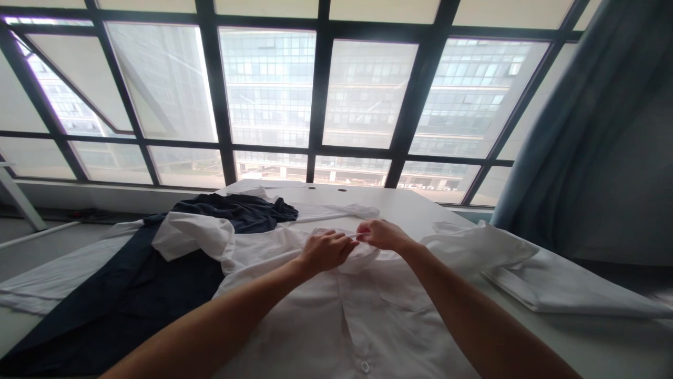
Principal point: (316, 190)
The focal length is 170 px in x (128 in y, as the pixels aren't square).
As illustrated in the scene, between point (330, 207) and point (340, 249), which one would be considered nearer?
point (340, 249)

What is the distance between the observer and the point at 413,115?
4.584ft

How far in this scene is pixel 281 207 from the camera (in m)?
0.693

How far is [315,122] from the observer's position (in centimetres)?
144.2

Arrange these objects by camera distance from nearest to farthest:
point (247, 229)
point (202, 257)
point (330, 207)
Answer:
point (202, 257) → point (247, 229) → point (330, 207)

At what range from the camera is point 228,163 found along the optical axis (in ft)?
5.578

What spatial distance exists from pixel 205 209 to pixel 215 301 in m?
0.483

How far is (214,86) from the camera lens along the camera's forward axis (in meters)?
1.325

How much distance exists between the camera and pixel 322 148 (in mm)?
1524

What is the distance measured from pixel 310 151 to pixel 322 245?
4.513 feet

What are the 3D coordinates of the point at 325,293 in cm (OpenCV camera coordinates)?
(1.7, 25.8, 31.7)

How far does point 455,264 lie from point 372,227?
252 millimetres

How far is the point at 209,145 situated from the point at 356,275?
1817 mm

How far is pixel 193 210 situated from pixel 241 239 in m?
0.293

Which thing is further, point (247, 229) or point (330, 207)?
point (330, 207)

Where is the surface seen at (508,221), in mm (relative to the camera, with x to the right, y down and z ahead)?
(1805, 375, 1582)

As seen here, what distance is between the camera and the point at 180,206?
0.668 metres

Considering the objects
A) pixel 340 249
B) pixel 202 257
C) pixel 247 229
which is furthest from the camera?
pixel 247 229

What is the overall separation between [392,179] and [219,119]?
1735 millimetres

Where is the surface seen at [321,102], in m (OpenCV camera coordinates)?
(0.039, -0.966, 1.376)

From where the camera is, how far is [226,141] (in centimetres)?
155.5

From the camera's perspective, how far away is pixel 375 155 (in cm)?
153.4
